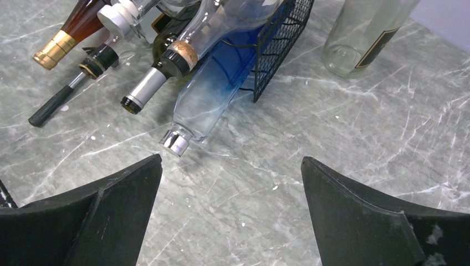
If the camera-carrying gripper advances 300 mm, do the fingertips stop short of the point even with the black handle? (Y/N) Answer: N
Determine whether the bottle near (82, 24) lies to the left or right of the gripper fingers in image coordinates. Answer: left
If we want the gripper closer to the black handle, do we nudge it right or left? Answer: left
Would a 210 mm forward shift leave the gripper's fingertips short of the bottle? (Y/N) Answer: Y
